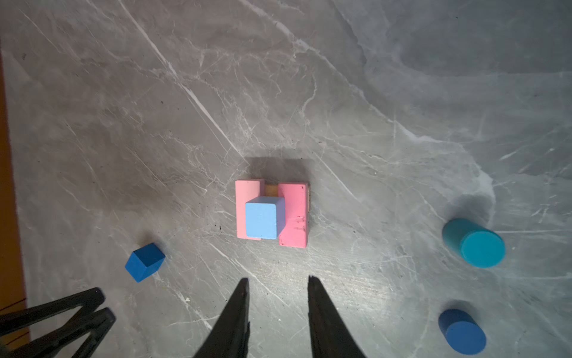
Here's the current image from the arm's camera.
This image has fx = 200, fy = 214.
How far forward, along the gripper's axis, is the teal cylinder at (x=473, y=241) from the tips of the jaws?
about 5.6 cm
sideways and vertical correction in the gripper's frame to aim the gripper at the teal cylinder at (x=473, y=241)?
right by 15.6 cm and down by 2.9 cm
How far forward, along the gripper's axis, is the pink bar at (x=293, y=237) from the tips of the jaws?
about 9.3 cm
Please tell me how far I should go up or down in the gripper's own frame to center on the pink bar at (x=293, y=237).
down by 5.8 cm
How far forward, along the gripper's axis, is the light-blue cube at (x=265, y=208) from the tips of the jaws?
about 8.4 cm
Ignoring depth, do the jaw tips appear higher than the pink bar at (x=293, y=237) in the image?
no
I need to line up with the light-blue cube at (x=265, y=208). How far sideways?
left by 1.1 cm
